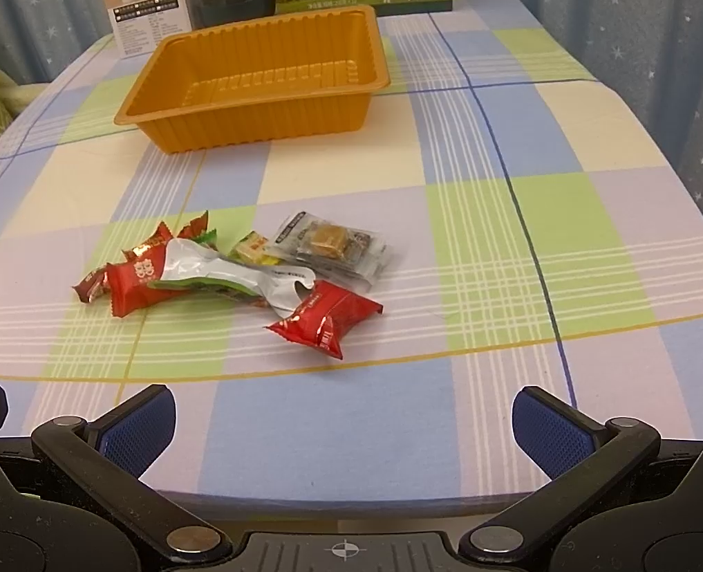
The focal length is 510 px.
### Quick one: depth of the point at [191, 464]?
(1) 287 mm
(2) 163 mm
(1)

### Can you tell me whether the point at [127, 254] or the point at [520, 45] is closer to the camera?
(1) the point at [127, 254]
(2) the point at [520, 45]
(1)

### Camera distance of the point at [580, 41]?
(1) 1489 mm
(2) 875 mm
(2)

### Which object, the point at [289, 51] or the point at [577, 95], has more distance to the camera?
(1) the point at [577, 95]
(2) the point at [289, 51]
(2)

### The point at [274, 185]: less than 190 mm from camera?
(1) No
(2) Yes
(1)

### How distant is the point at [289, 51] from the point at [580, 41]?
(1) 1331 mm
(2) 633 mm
(2)

